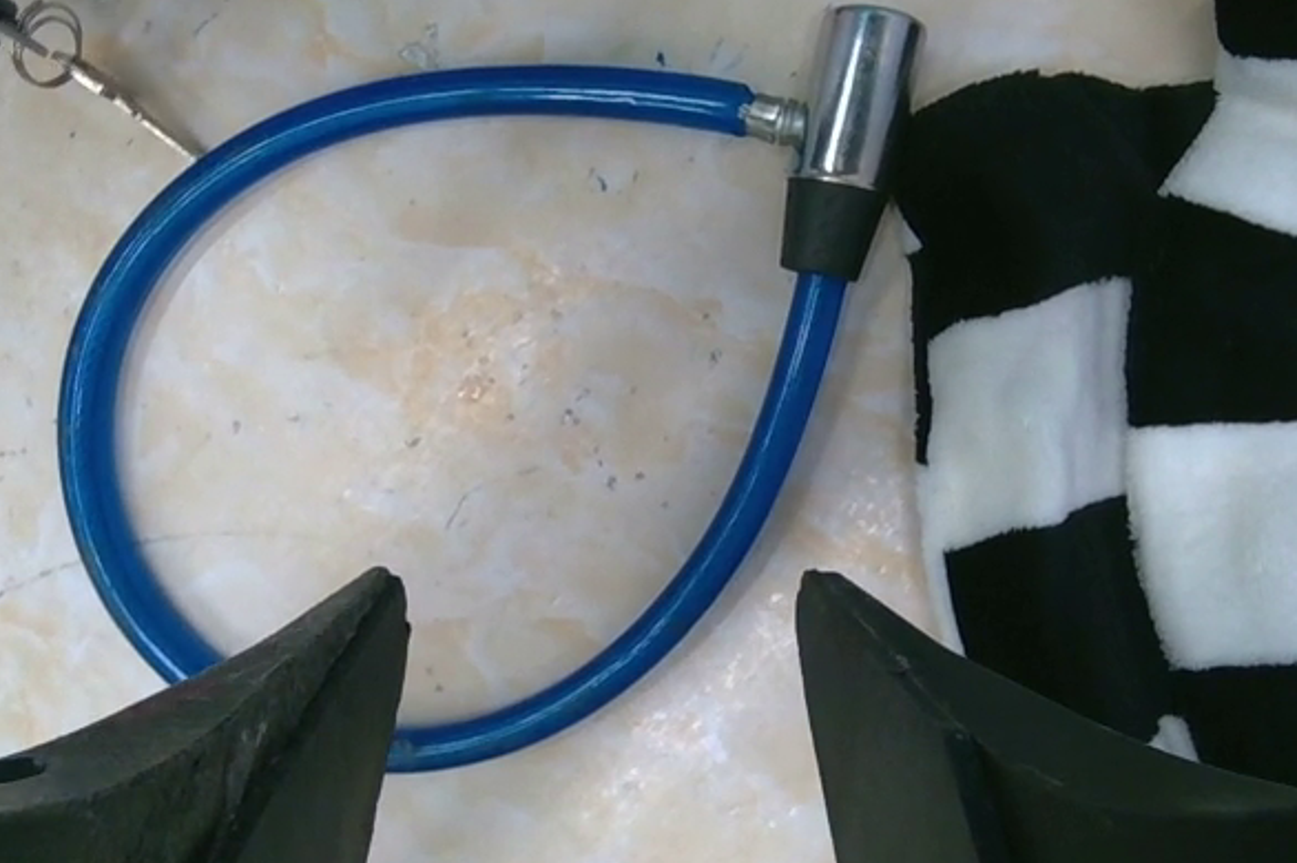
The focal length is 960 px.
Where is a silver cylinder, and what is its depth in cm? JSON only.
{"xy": [870, 34], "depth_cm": 21.6}
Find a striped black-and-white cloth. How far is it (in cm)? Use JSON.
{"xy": [1242, 262], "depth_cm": 21.3}
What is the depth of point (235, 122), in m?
0.254
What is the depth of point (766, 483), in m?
0.242
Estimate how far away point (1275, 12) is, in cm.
19.6
